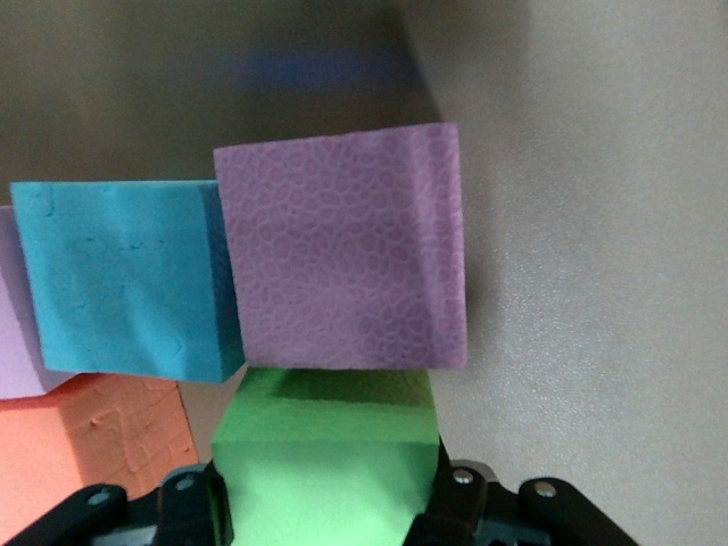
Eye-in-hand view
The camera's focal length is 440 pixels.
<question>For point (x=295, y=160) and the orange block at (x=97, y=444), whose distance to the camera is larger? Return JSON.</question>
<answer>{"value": "orange block at (x=97, y=444)"}</answer>
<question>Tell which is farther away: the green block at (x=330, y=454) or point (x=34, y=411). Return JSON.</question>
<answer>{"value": "point (x=34, y=411)"}</answer>
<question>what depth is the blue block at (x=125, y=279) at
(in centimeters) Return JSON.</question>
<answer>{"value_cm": 12.4}</answer>
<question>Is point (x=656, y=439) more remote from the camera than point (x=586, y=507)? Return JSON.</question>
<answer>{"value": true}</answer>
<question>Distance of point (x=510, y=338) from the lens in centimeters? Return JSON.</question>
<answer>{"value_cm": 17.2}</answer>
